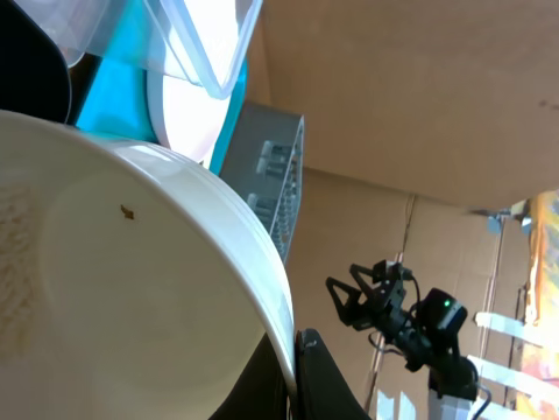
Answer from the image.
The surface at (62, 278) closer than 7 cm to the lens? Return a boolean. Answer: false
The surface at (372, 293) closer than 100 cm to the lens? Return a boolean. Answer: true
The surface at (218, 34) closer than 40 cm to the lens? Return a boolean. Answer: true
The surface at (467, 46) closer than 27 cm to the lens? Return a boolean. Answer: false
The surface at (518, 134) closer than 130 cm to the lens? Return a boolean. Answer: true
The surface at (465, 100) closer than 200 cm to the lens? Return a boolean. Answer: true
